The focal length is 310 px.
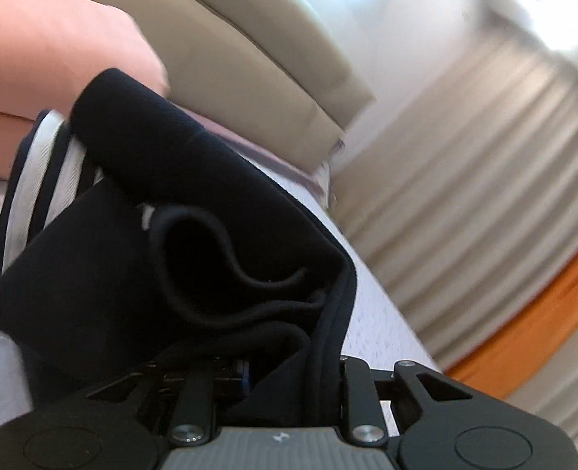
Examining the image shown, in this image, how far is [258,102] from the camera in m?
1.022

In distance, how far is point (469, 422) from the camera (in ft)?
0.168

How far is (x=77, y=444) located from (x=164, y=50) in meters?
0.904

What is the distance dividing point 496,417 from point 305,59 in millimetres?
1216

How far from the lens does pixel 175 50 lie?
71.2 cm

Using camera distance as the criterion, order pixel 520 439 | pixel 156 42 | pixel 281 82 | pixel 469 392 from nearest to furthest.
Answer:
pixel 520 439 < pixel 469 392 < pixel 156 42 < pixel 281 82

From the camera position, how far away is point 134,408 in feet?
0.197

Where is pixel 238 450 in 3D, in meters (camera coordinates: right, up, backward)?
(-0.010, -0.042, -0.049)

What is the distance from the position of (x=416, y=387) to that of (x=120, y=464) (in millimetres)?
78

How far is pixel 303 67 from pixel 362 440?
1.218 m

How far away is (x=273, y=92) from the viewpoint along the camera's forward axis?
3.389ft

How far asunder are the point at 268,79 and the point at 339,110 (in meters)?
0.448

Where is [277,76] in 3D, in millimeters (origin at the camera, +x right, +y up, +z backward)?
(-42, 568, -1000)

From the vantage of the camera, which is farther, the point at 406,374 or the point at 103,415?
the point at 406,374

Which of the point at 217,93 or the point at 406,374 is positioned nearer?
the point at 406,374

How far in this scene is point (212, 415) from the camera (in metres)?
0.064

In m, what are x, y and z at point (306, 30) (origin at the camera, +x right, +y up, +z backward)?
(0.059, 0.748, -0.942)

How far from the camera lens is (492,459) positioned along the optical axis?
40 millimetres

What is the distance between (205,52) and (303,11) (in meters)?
0.397

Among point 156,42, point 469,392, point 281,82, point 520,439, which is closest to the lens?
point 520,439

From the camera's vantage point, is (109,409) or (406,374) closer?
(109,409)

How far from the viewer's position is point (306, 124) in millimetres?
1235

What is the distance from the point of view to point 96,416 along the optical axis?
5.2 centimetres
